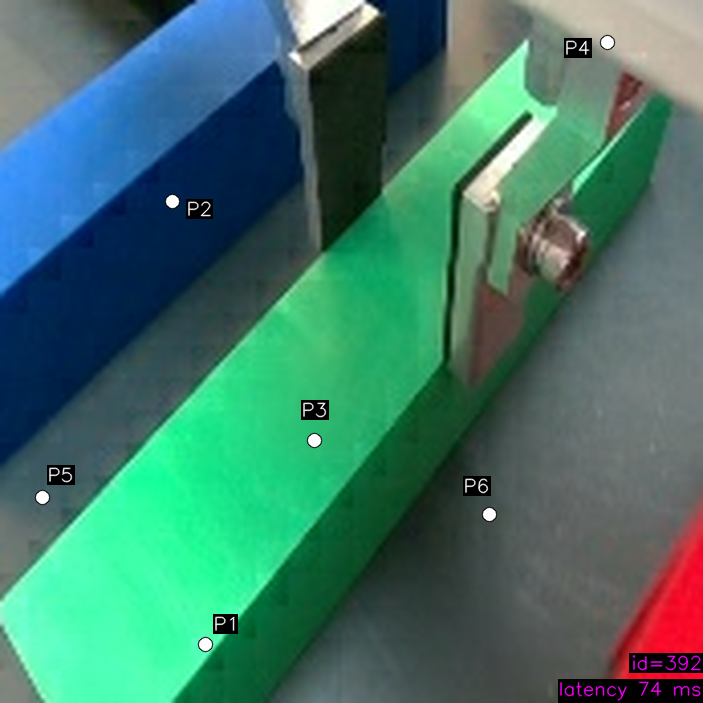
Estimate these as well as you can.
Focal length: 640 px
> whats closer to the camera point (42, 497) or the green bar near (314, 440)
green bar near (314, 440)
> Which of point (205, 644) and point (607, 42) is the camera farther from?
point (205, 644)
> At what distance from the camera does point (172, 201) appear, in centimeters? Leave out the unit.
18.5
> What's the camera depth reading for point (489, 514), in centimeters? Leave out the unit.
16.0
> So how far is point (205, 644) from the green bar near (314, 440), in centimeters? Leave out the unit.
4.0
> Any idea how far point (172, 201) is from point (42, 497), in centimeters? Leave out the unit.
7.1
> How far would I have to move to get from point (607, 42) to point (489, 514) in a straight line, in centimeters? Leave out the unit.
10.7
